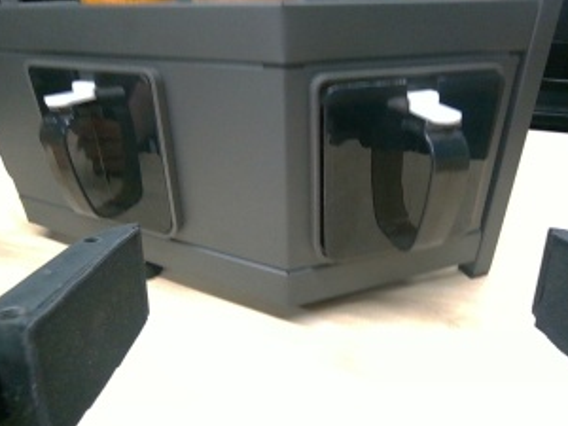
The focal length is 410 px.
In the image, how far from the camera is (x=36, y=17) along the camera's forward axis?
207mm

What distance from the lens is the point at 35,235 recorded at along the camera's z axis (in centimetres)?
27.5

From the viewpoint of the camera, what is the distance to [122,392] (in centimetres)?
17.1

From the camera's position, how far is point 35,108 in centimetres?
23.7
